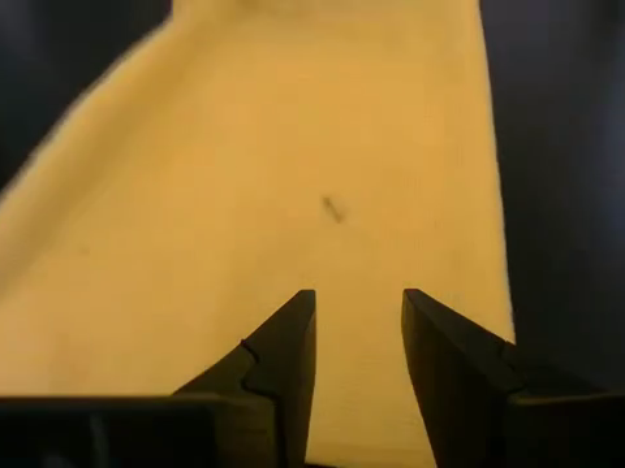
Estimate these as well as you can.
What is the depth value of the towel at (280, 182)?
Around 186 millimetres.
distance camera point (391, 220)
Approximately 177 millimetres.
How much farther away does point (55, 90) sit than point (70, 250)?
The gap is 65 millimetres.
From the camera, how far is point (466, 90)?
Roughly 225 millimetres from the viewpoint.
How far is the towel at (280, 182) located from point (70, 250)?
I'd say 88 millimetres.
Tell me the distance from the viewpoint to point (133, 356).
Roughly 144 millimetres from the viewpoint.
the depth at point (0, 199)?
189 millimetres or so.
